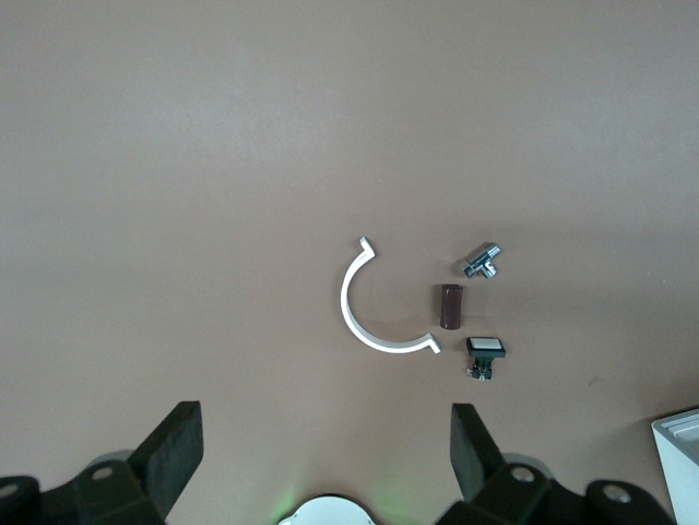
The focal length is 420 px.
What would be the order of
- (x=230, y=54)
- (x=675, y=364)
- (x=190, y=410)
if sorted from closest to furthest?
(x=190, y=410) → (x=230, y=54) → (x=675, y=364)

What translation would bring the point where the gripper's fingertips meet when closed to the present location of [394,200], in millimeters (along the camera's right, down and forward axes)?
(69, -155, 430)

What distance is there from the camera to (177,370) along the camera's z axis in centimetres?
67.7

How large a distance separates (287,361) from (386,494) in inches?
11.29

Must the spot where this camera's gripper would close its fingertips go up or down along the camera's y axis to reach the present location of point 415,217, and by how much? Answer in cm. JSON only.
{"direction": "up", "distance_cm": 13.3}

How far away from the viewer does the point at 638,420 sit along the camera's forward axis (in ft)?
2.13

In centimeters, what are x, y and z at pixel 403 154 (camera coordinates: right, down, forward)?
(6.9, -15.4, 57.9)

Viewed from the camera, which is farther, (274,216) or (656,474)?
(656,474)

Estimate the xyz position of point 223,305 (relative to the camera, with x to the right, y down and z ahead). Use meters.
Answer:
(-0.198, 0.059, 0.646)

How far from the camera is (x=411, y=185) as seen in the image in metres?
0.59

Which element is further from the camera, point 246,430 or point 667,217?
point 246,430

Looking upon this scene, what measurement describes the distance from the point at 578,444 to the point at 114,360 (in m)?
0.75

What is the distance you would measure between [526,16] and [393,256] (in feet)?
1.15

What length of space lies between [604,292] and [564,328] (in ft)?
0.25

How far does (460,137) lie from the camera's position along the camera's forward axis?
56.9cm

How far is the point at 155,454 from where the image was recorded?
116mm

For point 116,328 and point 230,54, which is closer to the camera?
point 230,54

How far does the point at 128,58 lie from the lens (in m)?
0.57

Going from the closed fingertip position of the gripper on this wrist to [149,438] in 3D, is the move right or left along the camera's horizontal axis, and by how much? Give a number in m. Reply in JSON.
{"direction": "left", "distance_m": 0.049}

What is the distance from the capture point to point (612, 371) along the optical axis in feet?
2.08

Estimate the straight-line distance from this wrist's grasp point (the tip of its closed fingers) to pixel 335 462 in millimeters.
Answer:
594

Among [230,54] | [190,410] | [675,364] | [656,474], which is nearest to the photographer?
[190,410]

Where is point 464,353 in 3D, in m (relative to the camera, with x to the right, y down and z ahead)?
(0.169, 0.131, 0.641)

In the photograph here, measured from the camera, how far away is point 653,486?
2.207ft

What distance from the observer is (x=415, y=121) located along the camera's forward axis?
568 millimetres

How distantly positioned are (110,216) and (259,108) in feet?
0.90

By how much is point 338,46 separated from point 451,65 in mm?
151
